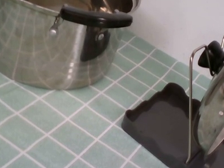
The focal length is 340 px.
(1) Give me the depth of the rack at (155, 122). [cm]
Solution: The rack at (155, 122) sits about 49.2 cm away.
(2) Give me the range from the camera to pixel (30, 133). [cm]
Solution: Somewhere near 41.4 cm.
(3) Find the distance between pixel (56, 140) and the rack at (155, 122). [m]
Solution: Best guess: 0.152 m.
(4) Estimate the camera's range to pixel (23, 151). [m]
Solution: Estimated at 0.392 m.
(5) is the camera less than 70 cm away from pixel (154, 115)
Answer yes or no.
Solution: yes
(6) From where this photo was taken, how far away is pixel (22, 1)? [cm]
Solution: About 37.8 cm.
